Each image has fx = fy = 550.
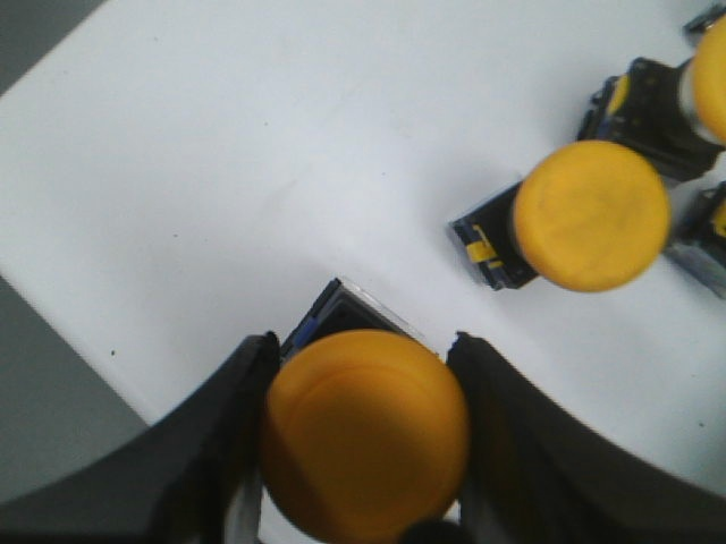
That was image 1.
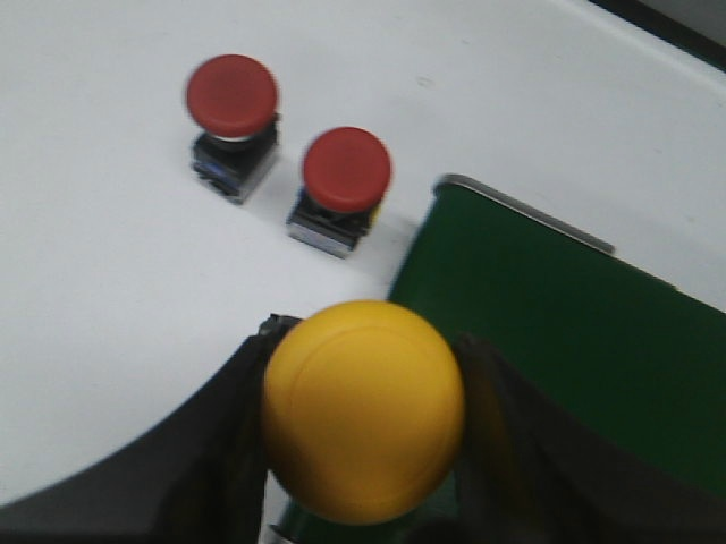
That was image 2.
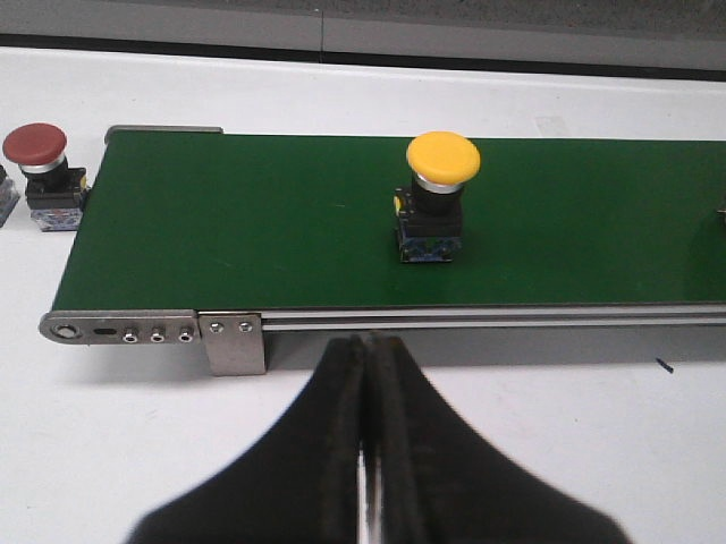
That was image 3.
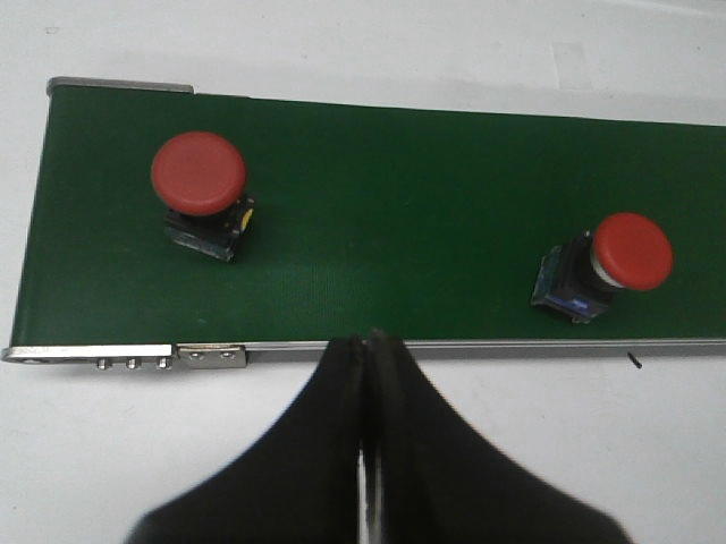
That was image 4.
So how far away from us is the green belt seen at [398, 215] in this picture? approx. 32.5cm
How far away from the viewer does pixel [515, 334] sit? approx. 31.3cm
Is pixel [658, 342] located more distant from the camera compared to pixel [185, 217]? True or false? true
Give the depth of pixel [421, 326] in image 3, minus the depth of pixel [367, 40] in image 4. -12.4cm
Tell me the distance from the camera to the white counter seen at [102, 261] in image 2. approx. 27.7cm
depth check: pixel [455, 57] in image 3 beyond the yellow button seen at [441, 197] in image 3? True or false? true
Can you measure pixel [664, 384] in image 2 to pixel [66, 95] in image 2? approx. 32.2cm
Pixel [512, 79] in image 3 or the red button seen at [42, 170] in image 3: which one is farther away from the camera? pixel [512, 79] in image 3
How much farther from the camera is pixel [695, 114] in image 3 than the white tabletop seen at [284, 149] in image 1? 37.2cm
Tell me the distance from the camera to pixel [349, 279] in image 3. approx. 32.3cm
